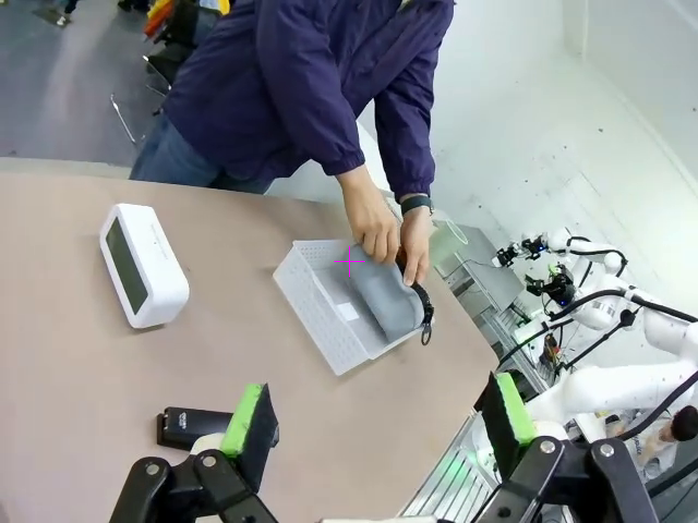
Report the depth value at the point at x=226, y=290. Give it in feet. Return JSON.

{"estimate_ft": 1.7}

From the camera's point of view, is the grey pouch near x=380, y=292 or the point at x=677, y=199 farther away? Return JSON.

{"estimate": "point at x=677, y=199"}

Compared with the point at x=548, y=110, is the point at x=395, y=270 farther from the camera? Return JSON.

{"estimate": false}

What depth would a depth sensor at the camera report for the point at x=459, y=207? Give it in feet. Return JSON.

{"estimate_ft": 11.0}

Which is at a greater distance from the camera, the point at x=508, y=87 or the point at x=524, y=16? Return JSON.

{"estimate": "point at x=508, y=87"}

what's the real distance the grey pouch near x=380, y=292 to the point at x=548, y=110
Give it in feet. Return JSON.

{"estimate_ft": 9.8}

